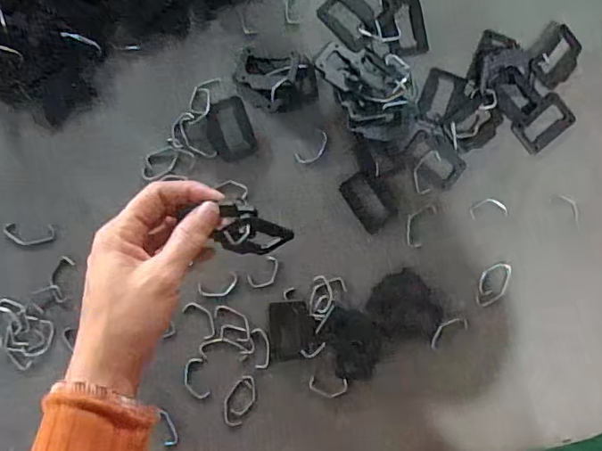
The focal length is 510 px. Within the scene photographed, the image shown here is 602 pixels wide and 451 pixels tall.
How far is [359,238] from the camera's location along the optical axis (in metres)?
0.450

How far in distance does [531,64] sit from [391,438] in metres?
0.347

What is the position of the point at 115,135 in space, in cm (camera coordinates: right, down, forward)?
(-16.2, -7.9, 44.4)

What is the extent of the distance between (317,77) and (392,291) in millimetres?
198

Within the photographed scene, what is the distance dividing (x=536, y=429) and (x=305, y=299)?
23.9 cm

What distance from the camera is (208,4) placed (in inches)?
17.47

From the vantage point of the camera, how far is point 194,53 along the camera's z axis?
44.6cm

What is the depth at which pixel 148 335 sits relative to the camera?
0.283 metres

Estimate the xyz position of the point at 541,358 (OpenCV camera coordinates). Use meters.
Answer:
(0.217, 0.120, 0.470)

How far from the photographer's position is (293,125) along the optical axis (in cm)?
44.9

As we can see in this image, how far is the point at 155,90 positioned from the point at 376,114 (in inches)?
7.56

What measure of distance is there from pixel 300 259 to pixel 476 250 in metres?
0.157

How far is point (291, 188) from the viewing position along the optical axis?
450mm

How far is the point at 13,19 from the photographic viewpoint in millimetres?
423

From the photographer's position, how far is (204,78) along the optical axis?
44.6cm

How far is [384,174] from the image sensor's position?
446 millimetres

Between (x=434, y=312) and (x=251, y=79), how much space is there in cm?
25.8

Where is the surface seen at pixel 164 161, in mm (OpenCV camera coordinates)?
(-119, -56, 446)
